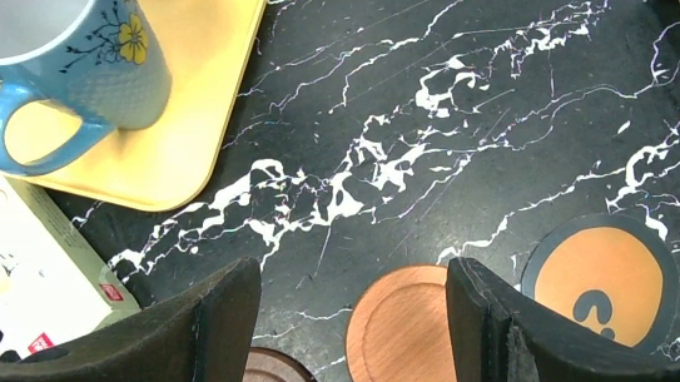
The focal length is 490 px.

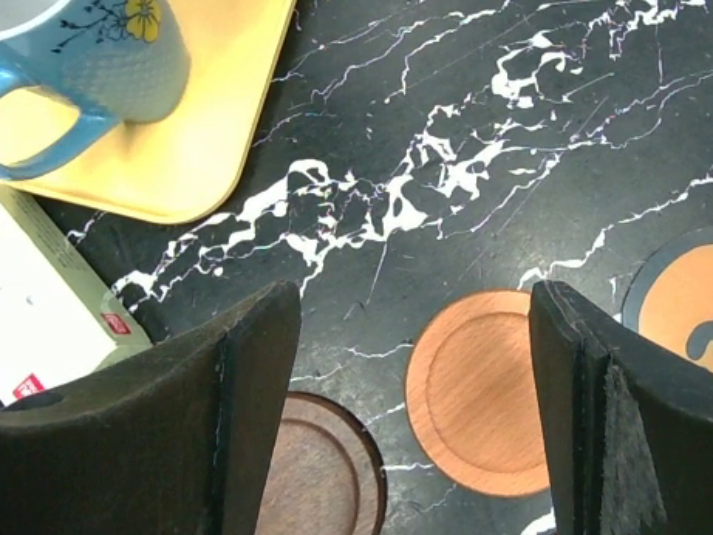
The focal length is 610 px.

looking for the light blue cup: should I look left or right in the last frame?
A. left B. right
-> A. left
